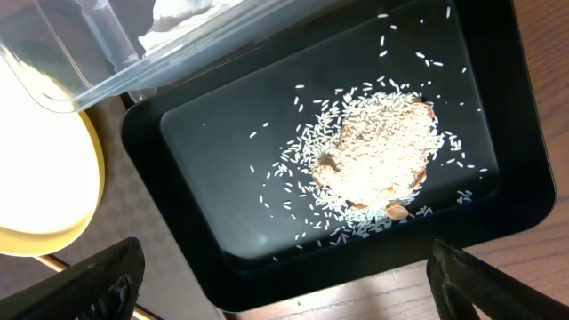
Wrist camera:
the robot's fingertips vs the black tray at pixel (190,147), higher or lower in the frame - lower
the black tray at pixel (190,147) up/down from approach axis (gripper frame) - down 2.4 cm
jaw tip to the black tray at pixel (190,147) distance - 18.1 cm
